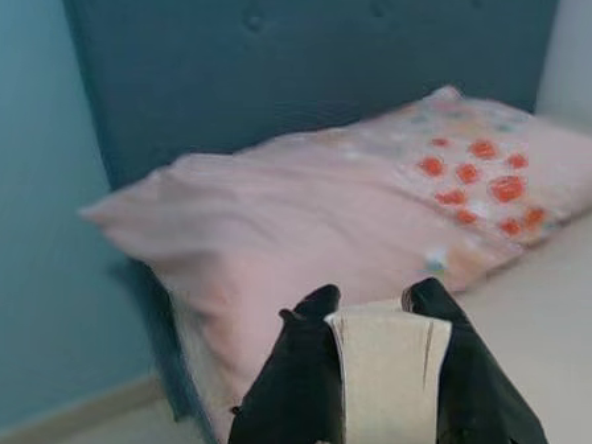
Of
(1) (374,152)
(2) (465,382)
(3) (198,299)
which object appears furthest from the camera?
(1) (374,152)

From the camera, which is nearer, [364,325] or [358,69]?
[364,325]

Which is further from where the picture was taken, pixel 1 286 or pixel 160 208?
pixel 1 286

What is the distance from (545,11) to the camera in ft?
3.30

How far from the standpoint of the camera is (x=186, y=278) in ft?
1.99

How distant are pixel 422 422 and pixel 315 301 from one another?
3.1 cm

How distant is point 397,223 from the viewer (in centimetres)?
58.6

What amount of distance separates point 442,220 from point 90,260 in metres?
0.58

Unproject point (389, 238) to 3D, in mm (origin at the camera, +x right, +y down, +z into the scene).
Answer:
(101, 18, 577)

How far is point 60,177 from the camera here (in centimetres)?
80.7

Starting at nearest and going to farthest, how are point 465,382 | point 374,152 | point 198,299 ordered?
point 465,382
point 198,299
point 374,152

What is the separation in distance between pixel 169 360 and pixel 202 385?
0.990 ft

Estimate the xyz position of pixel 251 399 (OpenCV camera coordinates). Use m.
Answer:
(-0.006, 0.024, 0.072)

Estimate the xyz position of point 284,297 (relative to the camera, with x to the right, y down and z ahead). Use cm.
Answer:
(-1.1, 7.5, 52.8)

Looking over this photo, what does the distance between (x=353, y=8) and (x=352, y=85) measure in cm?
11.5

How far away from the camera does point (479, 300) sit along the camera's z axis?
2.047 feet

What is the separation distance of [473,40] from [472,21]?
35 mm

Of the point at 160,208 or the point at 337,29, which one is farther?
the point at 337,29

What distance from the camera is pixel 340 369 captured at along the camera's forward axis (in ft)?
0.24

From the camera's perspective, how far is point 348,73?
857 mm

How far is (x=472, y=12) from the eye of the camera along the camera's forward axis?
3.017ft

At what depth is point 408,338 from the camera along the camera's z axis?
0.07 meters

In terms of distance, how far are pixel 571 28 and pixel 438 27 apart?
313 mm
